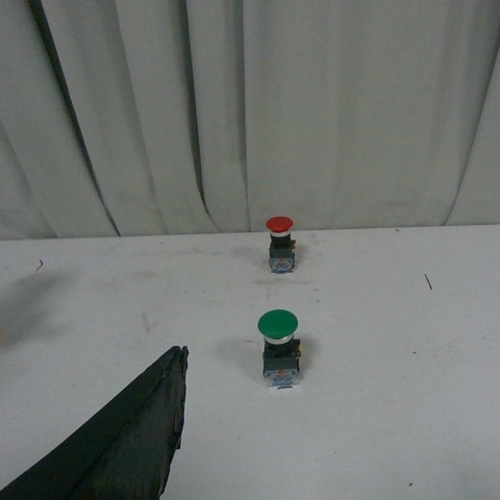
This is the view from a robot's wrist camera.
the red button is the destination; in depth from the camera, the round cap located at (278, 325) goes farther
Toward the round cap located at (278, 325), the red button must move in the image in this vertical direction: down.
